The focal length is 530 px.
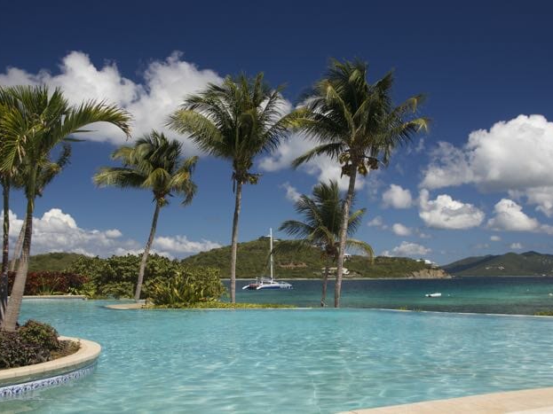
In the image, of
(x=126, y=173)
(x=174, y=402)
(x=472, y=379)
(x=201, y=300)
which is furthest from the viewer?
(x=126, y=173)

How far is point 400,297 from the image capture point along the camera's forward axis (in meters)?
74.6

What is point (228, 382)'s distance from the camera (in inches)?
333

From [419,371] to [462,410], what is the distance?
425cm

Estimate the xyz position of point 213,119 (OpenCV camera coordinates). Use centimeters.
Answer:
(-274, -382, 2289)

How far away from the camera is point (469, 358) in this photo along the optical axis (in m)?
10.5

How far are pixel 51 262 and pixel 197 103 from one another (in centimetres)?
4434

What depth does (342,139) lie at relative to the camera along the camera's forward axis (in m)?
23.8

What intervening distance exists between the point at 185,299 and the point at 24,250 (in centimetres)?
1292

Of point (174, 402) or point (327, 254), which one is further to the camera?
point (327, 254)

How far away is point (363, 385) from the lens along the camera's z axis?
8.24 m

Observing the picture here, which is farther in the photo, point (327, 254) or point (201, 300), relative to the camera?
point (327, 254)

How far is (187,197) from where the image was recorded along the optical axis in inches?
1097

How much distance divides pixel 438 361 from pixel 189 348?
533cm

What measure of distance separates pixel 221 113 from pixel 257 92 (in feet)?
5.98

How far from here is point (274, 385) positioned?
27.2 ft

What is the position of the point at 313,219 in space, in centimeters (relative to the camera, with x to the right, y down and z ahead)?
(196, 65, 2761)

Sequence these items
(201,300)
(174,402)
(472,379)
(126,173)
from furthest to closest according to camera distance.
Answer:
(126,173), (201,300), (472,379), (174,402)

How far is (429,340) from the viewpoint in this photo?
42.6 ft

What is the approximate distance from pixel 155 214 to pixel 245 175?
621cm

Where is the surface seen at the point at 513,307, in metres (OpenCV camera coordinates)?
(22.97, 9.72, 51.05)

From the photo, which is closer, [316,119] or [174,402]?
[174,402]

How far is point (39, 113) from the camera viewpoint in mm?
9684
